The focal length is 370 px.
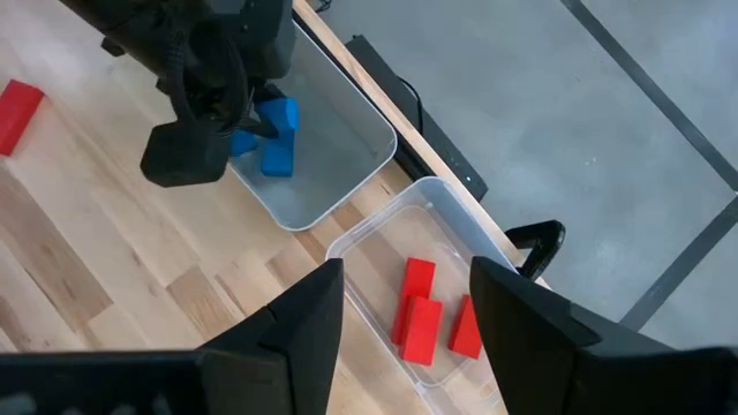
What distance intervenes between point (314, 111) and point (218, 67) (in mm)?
184

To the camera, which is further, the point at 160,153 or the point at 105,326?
the point at 105,326

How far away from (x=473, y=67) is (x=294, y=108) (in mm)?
1227

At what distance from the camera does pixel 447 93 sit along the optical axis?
4.642ft

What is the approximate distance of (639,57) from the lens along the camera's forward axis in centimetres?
156.7

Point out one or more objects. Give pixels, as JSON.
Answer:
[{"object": "clear bin", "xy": [461, 232]}]

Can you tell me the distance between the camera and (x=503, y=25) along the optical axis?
1.503 m

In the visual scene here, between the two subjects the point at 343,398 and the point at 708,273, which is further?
the point at 708,273

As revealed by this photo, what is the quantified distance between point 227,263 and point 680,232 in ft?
5.631

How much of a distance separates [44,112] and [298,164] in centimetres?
26.8

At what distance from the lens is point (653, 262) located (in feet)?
4.631

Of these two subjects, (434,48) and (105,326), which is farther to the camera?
(434,48)

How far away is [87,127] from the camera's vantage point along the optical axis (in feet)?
1.279

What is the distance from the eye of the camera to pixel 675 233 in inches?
56.96

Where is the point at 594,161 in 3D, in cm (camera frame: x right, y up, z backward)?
(84.8, 18.1, -145.2)

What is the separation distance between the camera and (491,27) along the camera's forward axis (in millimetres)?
1494

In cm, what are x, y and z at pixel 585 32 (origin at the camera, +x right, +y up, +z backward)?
(87.1, 73.6, -155.3)

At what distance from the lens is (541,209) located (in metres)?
1.383
